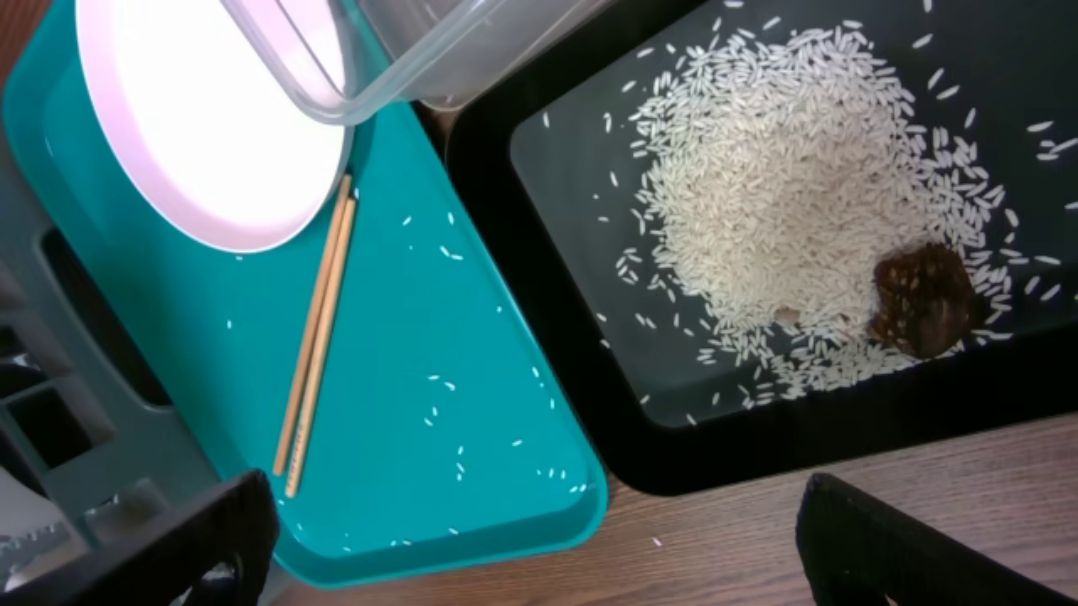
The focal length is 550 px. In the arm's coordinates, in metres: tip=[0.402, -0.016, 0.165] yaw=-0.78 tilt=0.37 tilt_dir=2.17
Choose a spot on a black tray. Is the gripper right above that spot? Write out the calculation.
Black tray: pixel (982, 389)
Spot straight below the gripper: (671, 256)
Gap right in the image ≈ 0.123 m
Gap up in the image ≈ -0.037 m
Image right, in the arm's axes = (cos(yaw), sin(yaw)) = (cos(-0.78), sin(-0.78)) = (0.711, -0.703)
Image up, in the arm's axes = (-sin(yaw), cos(yaw)) = (0.703, 0.711)
Move = gap right · image right + gap up · image up = 0.123 · (0.711, -0.703) + (-0.037) · (0.703, 0.711) = (0.061, -0.113) m
Target = tip + move = (0.402, -0.016) + (0.061, -0.113) = (0.463, -0.129) m
Distance to move = √(0.061² + (-0.113)²) = 0.128 m
Lined up (within 0.02 m)? 0.128 ≥ 0.02, so no
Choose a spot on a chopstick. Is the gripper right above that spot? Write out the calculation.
Chopstick: pixel (346, 179)
Spot straight below the gripper: (671, 256)
Gap right in the image ≈ -0.171 m
Gap up in the image ≈ 0.025 m
Image right, in the arm's axes = (cos(yaw), sin(yaw)) = (cos(-0.78), sin(-0.78)) = (0.711, -0.703)
Image up, in the arm's axes = (-sin(yaw), cos(yaw)) = (0.703, 0.711)
Move = gap right · image right + gap up · image up = -0.171 · (0.711, -0.703) + 0.025 · (0.703, 0.711) = (-0.104, 0.138) m
Target = tip + move = (0.402, -0.016) + (-0.104, 0.138) = (0.298, 0.122) m
Distance to move = √((-0.104)² + 0.138²) = 0.173 m
Lined up (within 0.02 m)? 0.173 ≥ 0.02, so no
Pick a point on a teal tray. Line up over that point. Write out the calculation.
Teal tray: pixel (383, 520)
Spot straight below the gripper: (671, 256)
Gap right in the image ≈ -0.176 m
Gap up in the image ≈ -0.208 m
Image right, in the arm's axes = (cos(yaw), sin(yaw)) = (cos(-0.78), sin(-0.78)) = (0.711, -0.703)
Image up, in the arm's axes = (-sin(yaw), cos(yaw)) = (0.703, 0.711)
Move = gap right · image right + gap up · image up = -0.176 · (0.711, -0.703) + (-0.208) · (0.703, 0.711) = (-0.271, -0.024) m
Target = tip + move = (0.402, -0.016) + (-0.271, -0.024) = (0.131, -0.040) m
Distance to move = √((-0.271)² + (-0.024)²) = 0.272 m
Lined up before the move (within 0.02 m)? 0.272 ≥ 0.02, so no
